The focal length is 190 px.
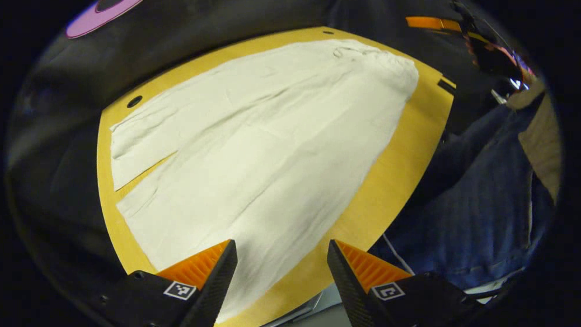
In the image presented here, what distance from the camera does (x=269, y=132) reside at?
0.28 metres

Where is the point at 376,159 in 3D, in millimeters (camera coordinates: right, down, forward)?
(127, -7, 255)

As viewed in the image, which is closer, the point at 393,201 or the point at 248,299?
the point at 248,299

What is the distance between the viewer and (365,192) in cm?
22.5

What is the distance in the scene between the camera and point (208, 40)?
436 millimetres

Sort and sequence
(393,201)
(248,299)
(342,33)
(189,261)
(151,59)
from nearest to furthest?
(189,261) < (248,299) < (393,201) < (151,59) < (342,33)

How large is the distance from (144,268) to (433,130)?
574 millimetres

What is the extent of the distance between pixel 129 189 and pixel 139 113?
22.0cm

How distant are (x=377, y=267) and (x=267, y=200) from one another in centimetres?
15.2

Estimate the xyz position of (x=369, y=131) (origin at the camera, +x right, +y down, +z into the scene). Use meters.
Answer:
(0.130, -0.060, 0.286)

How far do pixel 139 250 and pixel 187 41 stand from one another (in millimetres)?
612

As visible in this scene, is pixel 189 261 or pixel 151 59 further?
pixel 151 59

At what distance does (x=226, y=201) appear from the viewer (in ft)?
0.72

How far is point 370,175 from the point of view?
0.788 ft

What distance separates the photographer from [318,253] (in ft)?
0.61

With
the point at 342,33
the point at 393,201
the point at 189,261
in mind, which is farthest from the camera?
the point at 342,33

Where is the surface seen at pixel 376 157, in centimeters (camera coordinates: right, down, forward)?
(12.7, -1.1, 25.7)

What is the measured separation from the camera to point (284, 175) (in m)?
0.24

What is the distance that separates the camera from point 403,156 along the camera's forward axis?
261 millimetres

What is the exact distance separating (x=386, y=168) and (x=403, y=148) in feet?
0.21

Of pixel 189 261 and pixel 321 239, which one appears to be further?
pixel 321 239

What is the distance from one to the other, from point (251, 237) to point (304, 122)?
209mm

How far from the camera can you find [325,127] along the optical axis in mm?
288
